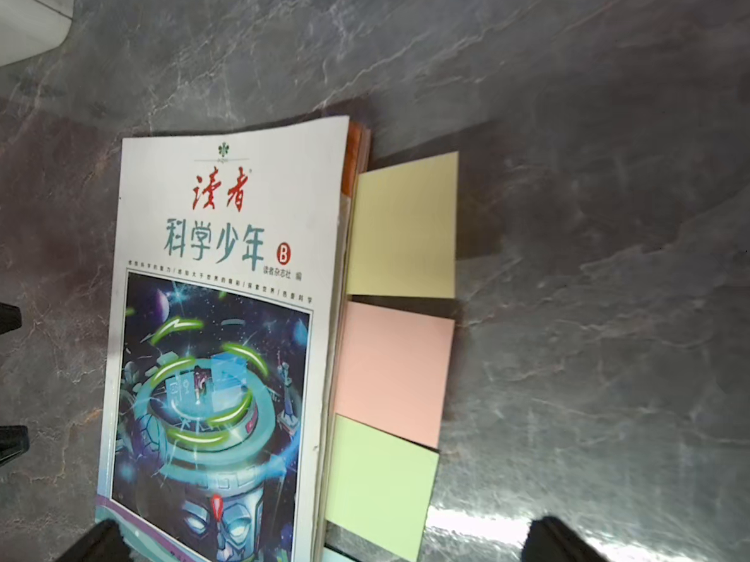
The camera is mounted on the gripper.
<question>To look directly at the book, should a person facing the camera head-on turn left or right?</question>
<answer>Right.</answer>
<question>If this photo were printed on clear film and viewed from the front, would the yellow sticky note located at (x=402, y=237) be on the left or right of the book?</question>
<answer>Right.</answer>
